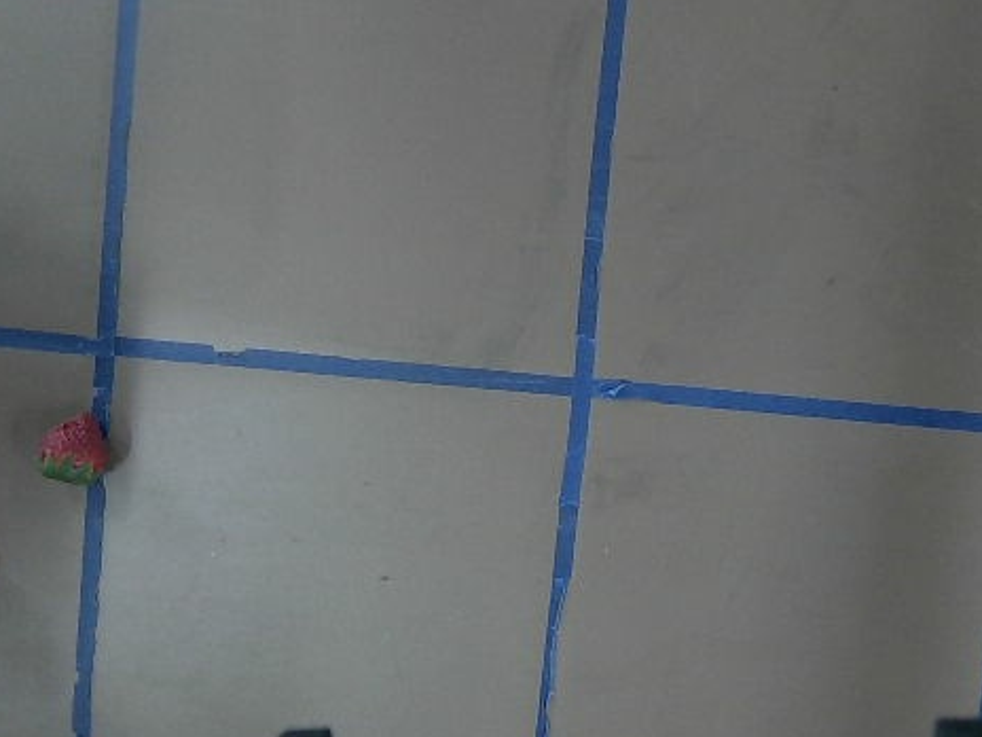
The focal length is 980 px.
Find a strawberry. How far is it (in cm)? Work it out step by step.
Pixel: (73, 454)
Opposite edges: (74, 420), (74, 483)
Apparent span = 483 - 420 = 63 px
True span ≈ 3.1 cm
Distance from the camera = focal length × true span / apparent span = 980 × 3.1 / 63 = 48.2 cm
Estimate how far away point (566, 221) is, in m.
0.500
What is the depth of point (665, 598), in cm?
51.7
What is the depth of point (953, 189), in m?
0.505
